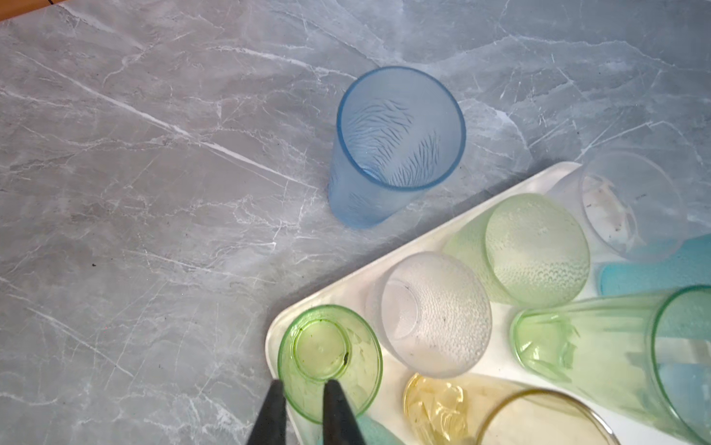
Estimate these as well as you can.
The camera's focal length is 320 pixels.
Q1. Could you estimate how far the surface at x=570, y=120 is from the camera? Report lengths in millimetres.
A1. 415 millimetres

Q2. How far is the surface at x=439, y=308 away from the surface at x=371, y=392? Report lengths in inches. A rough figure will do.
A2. 3 inches

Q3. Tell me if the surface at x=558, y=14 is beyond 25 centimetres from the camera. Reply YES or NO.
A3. YES

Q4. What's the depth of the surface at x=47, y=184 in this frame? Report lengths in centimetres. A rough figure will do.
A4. 29 centimetres

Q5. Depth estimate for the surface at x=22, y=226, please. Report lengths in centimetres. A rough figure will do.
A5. 28 centimetres

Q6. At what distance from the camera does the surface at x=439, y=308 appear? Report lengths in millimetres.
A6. 232 millimetres

